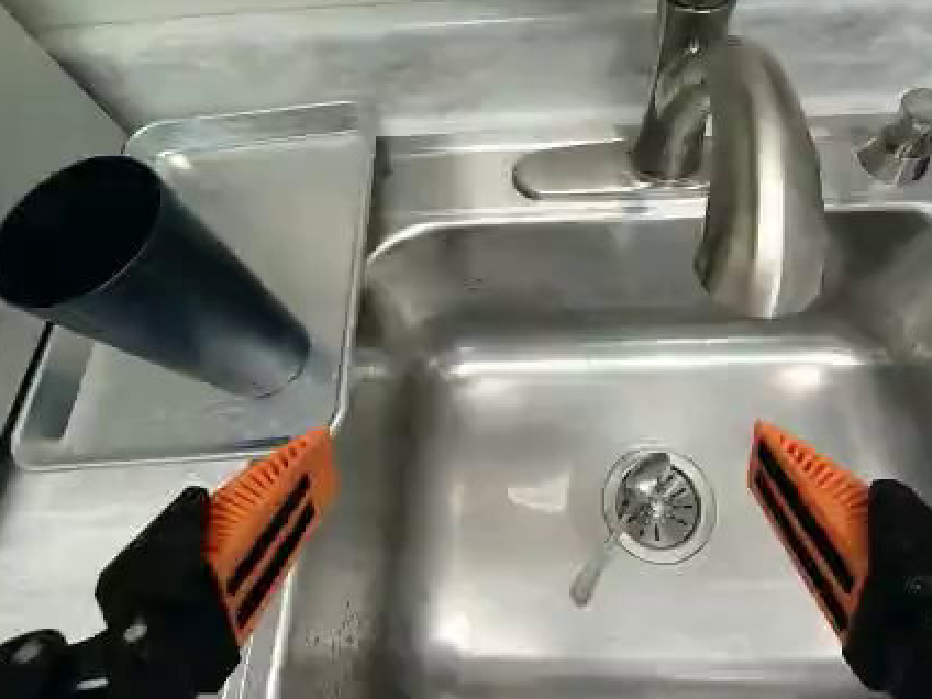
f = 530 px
If the rule is 'grab the dark cup unless it is closer to the camera than the faucet', should the dark cup be grabbed?
A: yes B: no
A: yes
If someone looks at this photo as it is, which side, right or left, should they search for the faucet?
A: left B: right
B: right
With +z pointing forward from the camera, does the dark cup have the lesser z coordinate compared with the faucet?
A: no B: yes
A: no
To centre the faucet in the shot, which way should the camera pan, right or left?
A: right B: left
A: right
